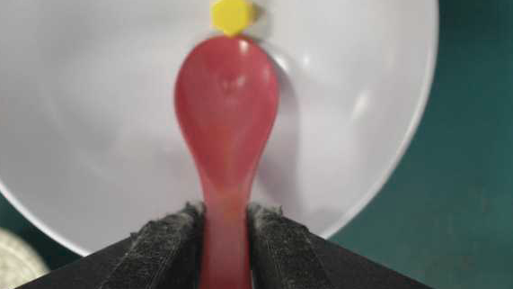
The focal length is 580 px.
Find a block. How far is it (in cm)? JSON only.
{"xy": [231, 13], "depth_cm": 21.7}
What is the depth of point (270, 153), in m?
0.226
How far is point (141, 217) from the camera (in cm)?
21.2
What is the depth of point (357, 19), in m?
0.204
